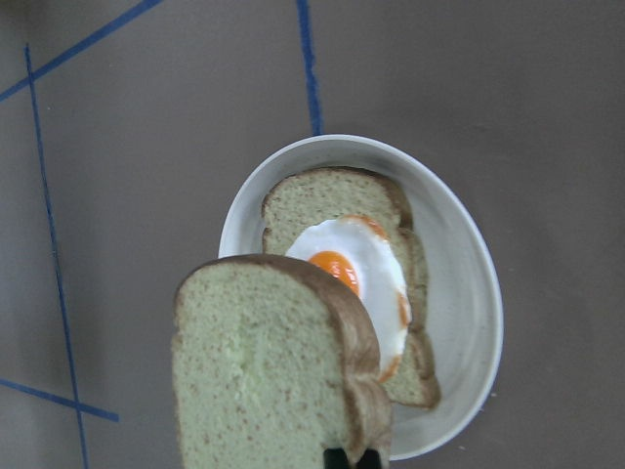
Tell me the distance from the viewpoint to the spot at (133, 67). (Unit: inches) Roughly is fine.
17 in
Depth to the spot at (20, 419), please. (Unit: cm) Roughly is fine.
67 cm
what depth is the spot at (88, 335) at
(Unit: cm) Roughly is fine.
52 cm
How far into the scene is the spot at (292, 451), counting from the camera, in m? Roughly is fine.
0.16 m
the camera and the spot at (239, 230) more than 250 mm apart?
yes
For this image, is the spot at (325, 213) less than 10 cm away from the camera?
no
